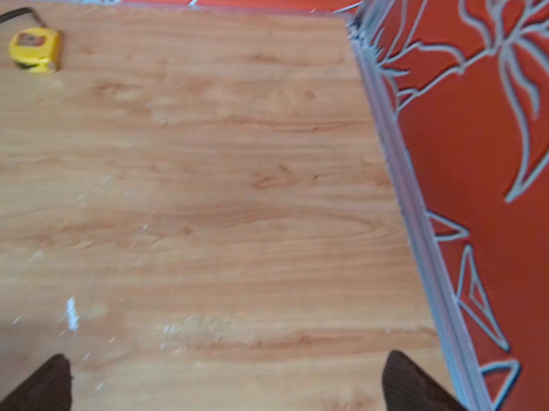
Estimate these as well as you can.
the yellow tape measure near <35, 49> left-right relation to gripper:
Left
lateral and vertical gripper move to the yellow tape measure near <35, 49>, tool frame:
24.7 cm left / 5.1 cm up
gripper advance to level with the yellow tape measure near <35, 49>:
37.1 cm
